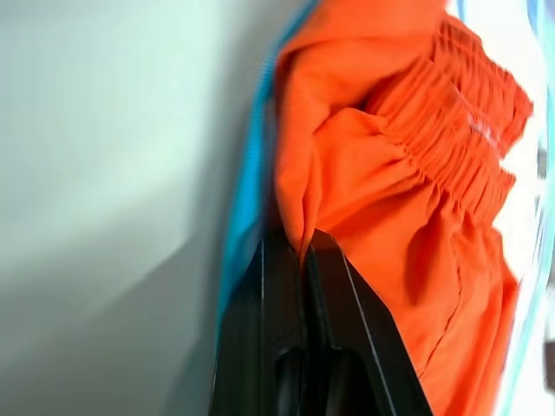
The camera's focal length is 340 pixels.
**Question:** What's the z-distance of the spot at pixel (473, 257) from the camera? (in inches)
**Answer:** Depth: 6.1 in.

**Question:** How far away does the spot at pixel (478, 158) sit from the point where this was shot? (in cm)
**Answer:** I'd say 15.8 cm.

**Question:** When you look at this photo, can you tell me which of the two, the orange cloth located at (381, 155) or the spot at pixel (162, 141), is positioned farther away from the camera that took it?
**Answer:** The more distant is the orange cloth located at (381, 155).

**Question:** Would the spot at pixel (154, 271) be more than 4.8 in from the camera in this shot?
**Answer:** no

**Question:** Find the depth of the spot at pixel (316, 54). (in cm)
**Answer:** The spot at pixel (316, 54) sits about 8.6 cm away.

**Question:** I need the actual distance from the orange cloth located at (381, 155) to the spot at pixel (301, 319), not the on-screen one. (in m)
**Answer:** 0.074 m

